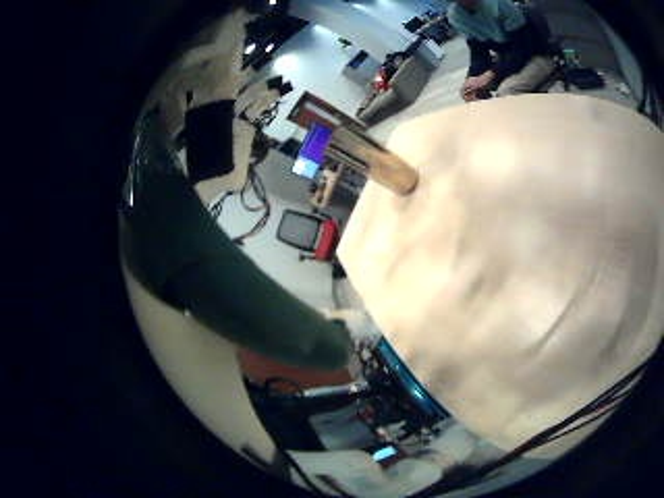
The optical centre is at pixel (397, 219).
Q: Say the depth of pixel (368, 108). (Unit: feet)
A: 9.4 ft
Q: How far do you reckon pixel (521, 154) is from pixel (341, 187)? (Unit: feet)
A: 8.2 ft
Q: What is the distance between the camera and pixel (264, 235)? (Unit: feet)
A: 5.8 ft
Q: Looking at this photo, what's the depth of pixel (428, 287)? (Unit: feet)
A: 1.1 ft
Q: From where the camera stands, is pixel (416, 140) or pixel (521, 154) closer?
A: pixel (521, 154)
Q: For this image, determine the depth of pixel (341, 187). (Unit: feet)
A: 7.9 ft
Q: If I drew a straight line from pixel (368, 108) to pixel (428, 287), how long would it be? (Unit: feet)
A: 11.9 ft
Q: Less than 20 ft from the camera: is that where pixel (347, 106) is? Write 1 for yes and 0 for no.
A: 1
